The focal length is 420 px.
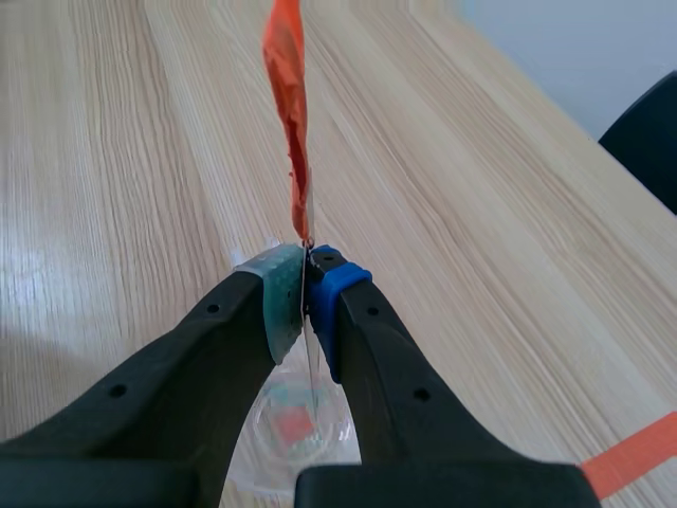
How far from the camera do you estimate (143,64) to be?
43.9 centimetres

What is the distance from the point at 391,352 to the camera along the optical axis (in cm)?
7.5

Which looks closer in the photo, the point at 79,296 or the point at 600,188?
the point at 79,296

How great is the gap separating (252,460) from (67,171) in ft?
0.93

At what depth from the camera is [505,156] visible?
0.41m

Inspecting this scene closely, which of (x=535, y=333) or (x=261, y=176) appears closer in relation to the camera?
(x=535, y=333)

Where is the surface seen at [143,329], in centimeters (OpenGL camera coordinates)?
(-13.7, -5.3, -27.9)

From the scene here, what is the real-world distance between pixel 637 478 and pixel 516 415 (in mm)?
79

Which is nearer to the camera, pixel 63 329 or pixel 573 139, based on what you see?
pixel 63 329

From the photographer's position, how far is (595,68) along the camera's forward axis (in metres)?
0.76

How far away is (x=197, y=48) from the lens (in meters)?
0.46

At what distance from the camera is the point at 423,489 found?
0.04 m

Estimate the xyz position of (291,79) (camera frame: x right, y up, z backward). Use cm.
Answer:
(-1.3, 4.0, -9.7)

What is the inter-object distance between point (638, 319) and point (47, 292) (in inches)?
17.39

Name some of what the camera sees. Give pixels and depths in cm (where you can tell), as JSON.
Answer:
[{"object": "tag", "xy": [288, 95], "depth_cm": 9.9}, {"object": "beaker", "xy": [277, 442]}]

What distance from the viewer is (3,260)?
0.30m

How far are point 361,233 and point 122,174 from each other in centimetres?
21.1

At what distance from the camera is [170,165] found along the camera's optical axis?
1.190ft
